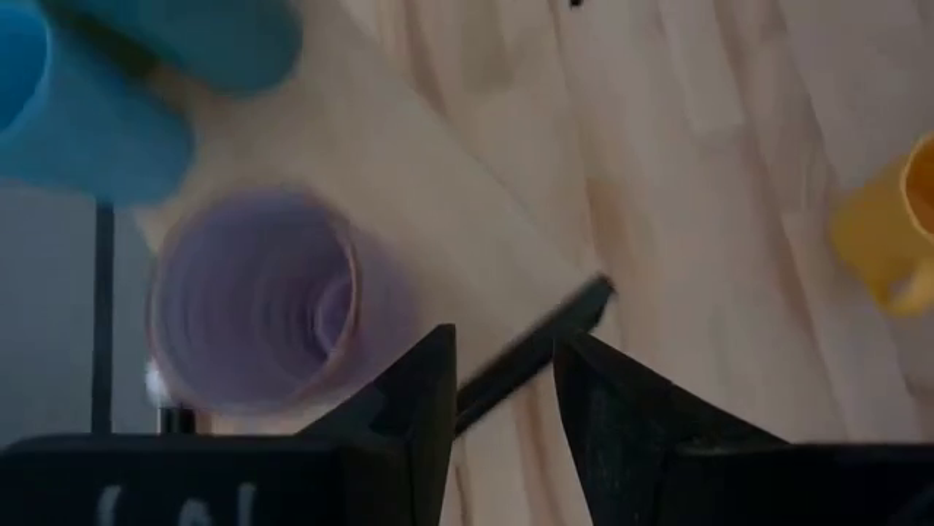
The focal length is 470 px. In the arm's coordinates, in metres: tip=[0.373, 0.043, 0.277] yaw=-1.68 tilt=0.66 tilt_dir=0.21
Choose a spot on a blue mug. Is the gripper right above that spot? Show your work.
Blue mug: at (95, 139)
Where the gripper would land: (570, 384)
Offset right in the image ≈ -0.225 m
Offset up in the image ≈ 0.120 m
Image right, in the arm's axes = (cos(yaw), sin(yaw)) = (cos(-1.68), sin(-1.68)) = (-0.109, -0.994)
Image up, in the arm's axes = (-sin(yaw), cos(yaw)) = (0.994, -0.109)
Move = offset right · image right + offset up · image up = -0.225 · (-0.109, -0.994) + 0.120 · (0.994, -0.109) = (0.144, 0.211) m
New position = tip + move = (0.373, 0.043) + (0.144, 0.211) = (0.517, 0.254) m
Length of the move = √(0.144² + 0.211²) = 0.255 m
Lined up (within 0.02 m)? 0.255 ≥ 0.02, so no
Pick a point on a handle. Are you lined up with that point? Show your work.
Handle: at (909, 301)
Where the gripper would land: (570, 384)
Offset right in the image ≈ 0.198 m
Offset up in the image ≈ 0.042 m
Image right, in the arm's axes = (cos(yaw), sin(yaw)) = (cos(-1.68), sin(-1.68)) = (-0.109, -0.994)
Image up, in the arm's axes = (-sin(yaw), cos(yaw)) = (0.994, -0.109)
Move = offset right · image right + offset up · image up = 0.198 · (-0.109, -0.994) + 0.042 · (0.994, -0.109) = (0.020, -0.201) m
New position = tip + move = (0.373, 0.043) + (0.020, -0.201) = (0.393, -0.158) m
Length of the move = √(0.020² + (-0.201)²) = 0.202 m
Lined up (within 0.02 m)? 0.202 ≥ 0.02, so no
